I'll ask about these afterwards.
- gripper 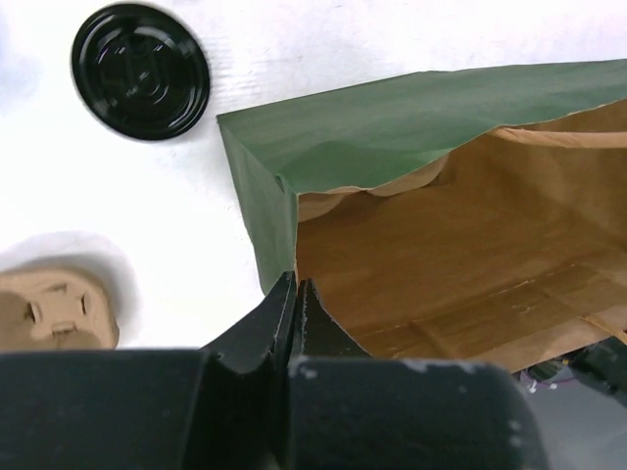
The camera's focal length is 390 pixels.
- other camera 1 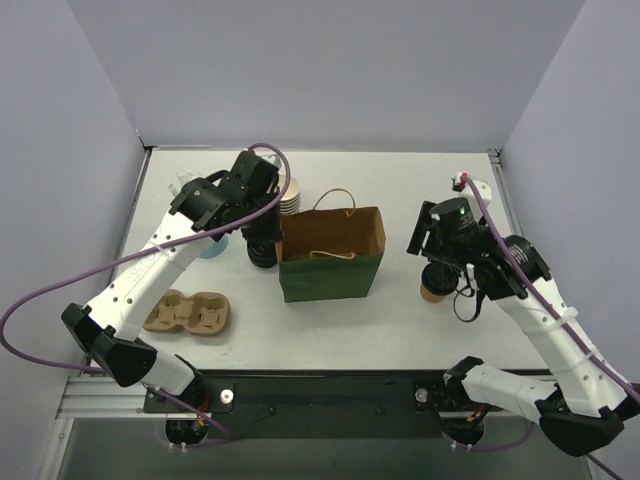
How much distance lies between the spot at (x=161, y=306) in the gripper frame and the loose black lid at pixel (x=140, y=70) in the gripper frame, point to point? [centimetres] ~23 cm.
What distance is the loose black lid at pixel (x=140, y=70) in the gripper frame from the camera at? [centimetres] ~27 cm.
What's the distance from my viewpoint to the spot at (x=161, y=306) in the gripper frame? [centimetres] ~40 cm.
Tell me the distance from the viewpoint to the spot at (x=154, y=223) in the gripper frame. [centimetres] ~37 cm.
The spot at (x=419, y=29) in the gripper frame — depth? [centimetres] ~38 cm.
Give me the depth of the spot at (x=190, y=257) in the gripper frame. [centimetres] ~39 cm.
